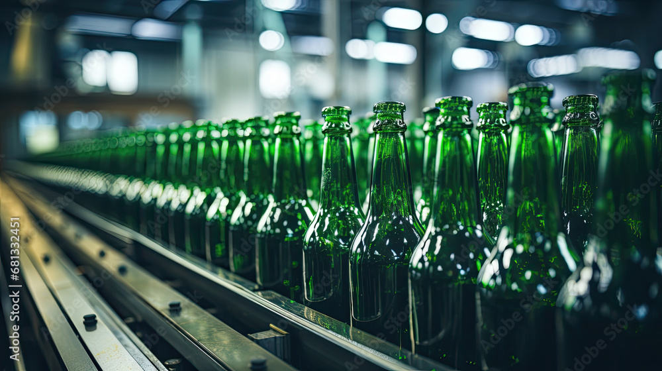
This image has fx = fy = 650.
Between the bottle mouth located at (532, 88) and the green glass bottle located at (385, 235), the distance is 0.169 metres.
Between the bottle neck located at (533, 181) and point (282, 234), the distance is 0.293 metres.
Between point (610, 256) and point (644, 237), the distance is 0.023 metres.
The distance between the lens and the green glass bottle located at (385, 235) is 0.532 metres.
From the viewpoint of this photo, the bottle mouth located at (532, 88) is 0.438 metres away.
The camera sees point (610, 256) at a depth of 0.398 metres.
